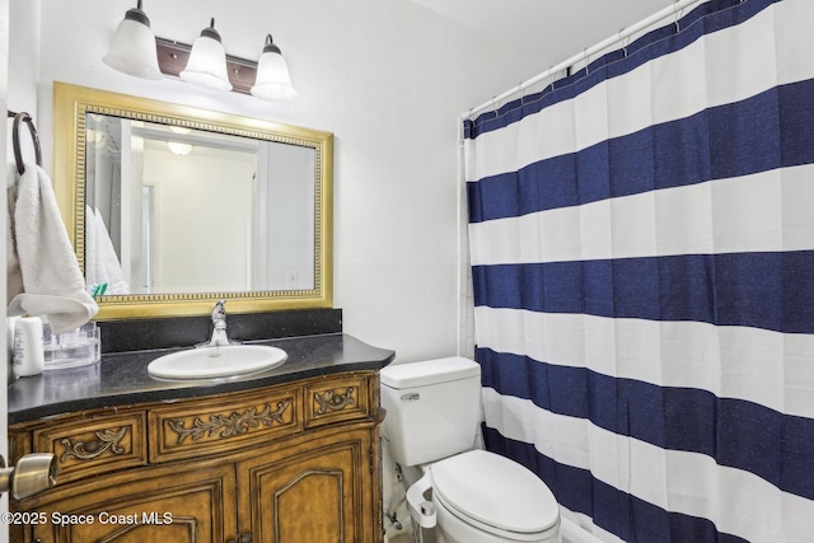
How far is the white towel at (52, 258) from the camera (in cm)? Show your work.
Edges: (44, 171), (44, 321)
Actual size ≈ 32.8 cm
Size in the image = 321 − 171 = 150 px
Focal length ≈ 390 px
Distance from the camera = focal length × actual size ÷ size in the image = 390 × 32.8 ÷ 150 = 85.3 cm
